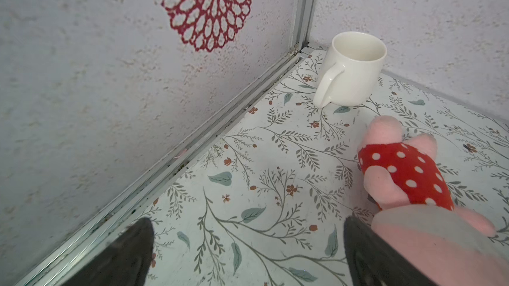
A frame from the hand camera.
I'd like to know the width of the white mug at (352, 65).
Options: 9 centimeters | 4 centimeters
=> 9 centimeters
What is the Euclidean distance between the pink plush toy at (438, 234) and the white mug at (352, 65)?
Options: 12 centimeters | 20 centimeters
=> 20 centimeters
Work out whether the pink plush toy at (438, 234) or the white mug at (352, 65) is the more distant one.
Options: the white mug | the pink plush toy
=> the white mug
